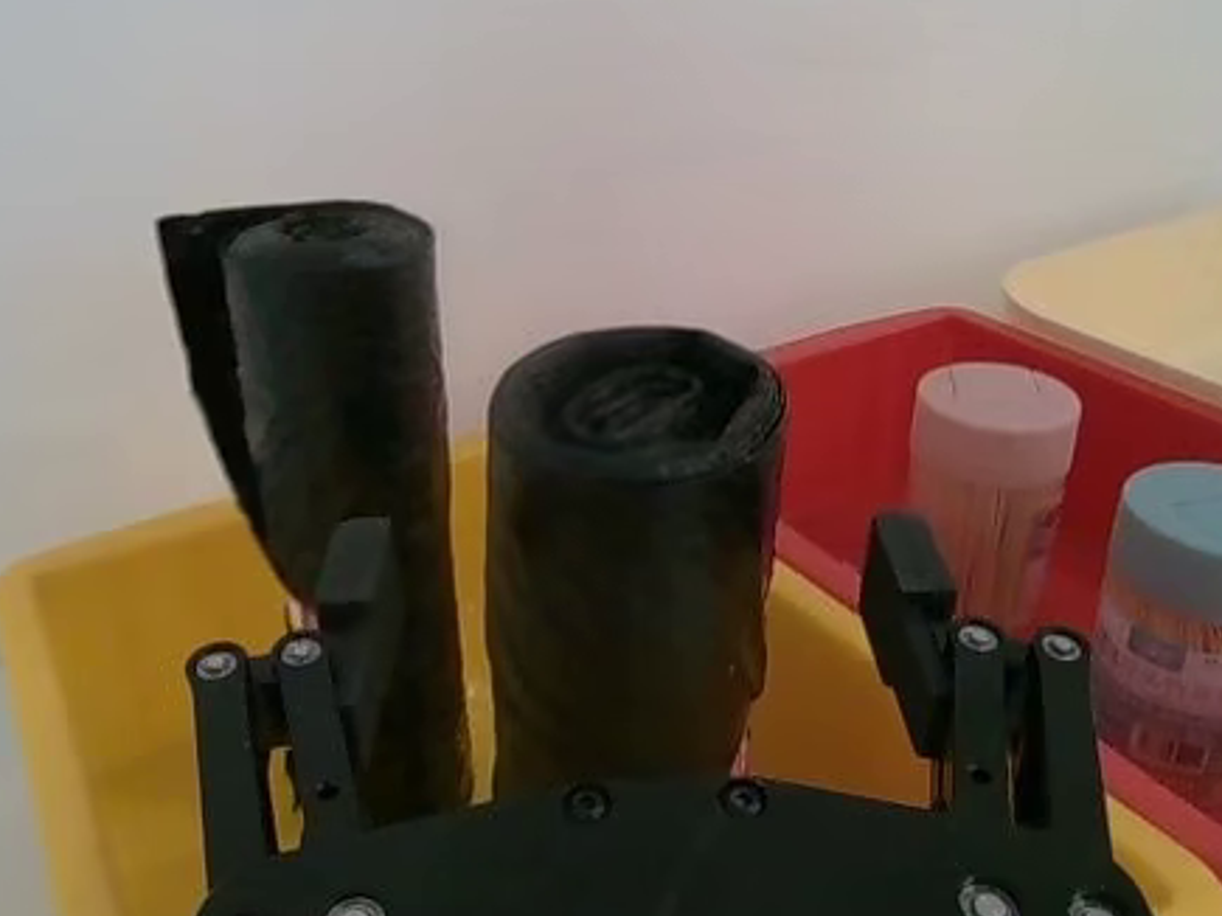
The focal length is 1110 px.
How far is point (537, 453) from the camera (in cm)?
15.7
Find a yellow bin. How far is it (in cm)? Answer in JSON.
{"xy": [102, 616], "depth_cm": 29.2}
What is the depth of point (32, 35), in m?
0.292
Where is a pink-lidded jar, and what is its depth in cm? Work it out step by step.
Pixel: (995, 428)
Edge pixels: (911, 478), (1057, 507)
Size in the image = sqrt((1057 - 911)^2 + (507 - 478)^2) = 149 px
Actual size: about 4.5 cm
Distance = focal length * actual size / size in the image = 1110 * 4.5 / 149 = 33.5 cm
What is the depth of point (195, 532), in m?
0.302
